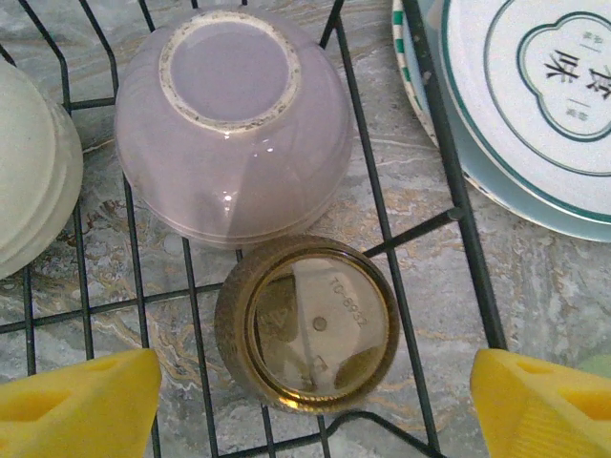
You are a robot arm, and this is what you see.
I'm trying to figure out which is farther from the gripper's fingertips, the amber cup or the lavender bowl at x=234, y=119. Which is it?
the lavender bowl
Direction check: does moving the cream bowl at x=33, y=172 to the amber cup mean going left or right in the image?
right
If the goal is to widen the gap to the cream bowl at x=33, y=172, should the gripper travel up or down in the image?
down
